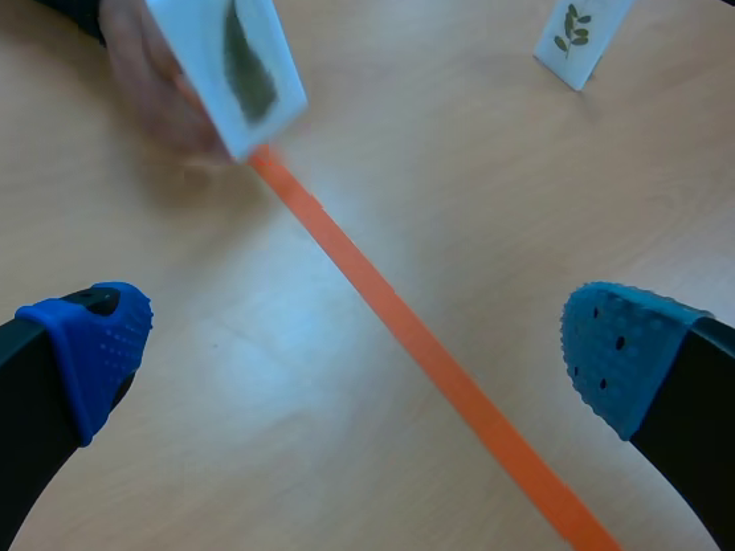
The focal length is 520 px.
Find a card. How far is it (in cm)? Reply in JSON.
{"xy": [212, 9], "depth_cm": 24.3}
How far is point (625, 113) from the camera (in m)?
0.413
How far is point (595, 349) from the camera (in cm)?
9.8
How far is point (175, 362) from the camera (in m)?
0.278
